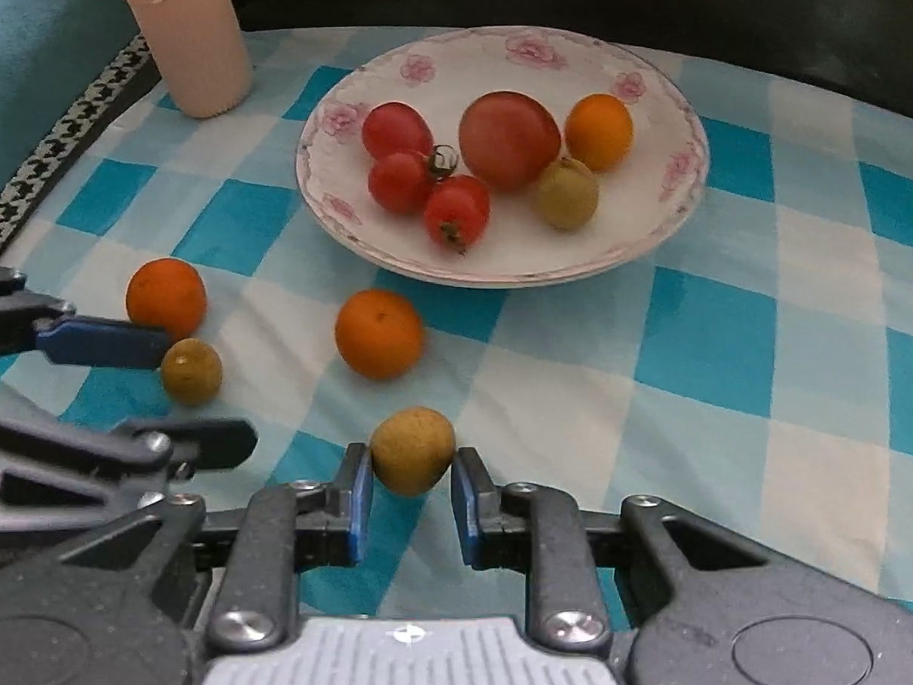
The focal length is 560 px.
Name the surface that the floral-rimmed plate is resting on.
On the checked tablecloth
Range to the tan round fruit @ (413, 449)? (in cm) A rough figure will do.
13 cm
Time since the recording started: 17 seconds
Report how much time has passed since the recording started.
17 seconds have passed since the recording started.
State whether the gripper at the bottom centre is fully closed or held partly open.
The gripper is partly open, with its jaws closed around a small round object.
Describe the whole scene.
A table covered with a blue-and-white checked cloth holds a floral-rimmed plate of red, orange and greenish round fruits. More round fruits lie near the plate, and a gripper in the foreground holds a small yellowish-brown one. Another gripper reaches in from the left, and a pale cylindrical object stands at the upper left.
